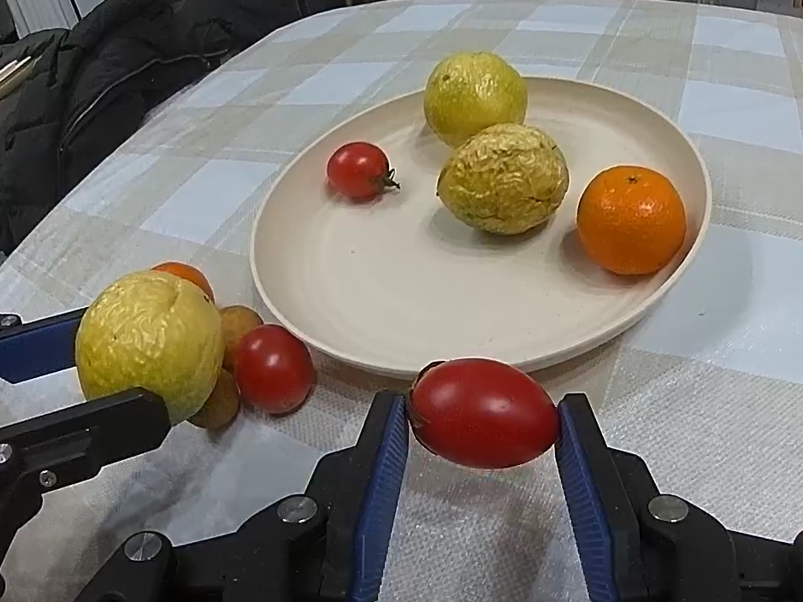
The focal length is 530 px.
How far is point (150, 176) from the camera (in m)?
0.337
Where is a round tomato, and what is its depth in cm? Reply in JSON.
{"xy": [274, 369], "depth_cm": 17.0}
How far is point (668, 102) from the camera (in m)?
0.297
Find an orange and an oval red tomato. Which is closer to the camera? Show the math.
Orange: pixel (631, 220), depth ≈ 17.8 cm
Oval red tomato: pixel (483, 412), depth ≈ 10.8 cm
Depths: 10.8 < 17.8
Answer: oval red tomato
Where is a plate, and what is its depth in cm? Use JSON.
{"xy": [370, 282], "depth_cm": 21.7}
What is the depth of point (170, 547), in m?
0.064
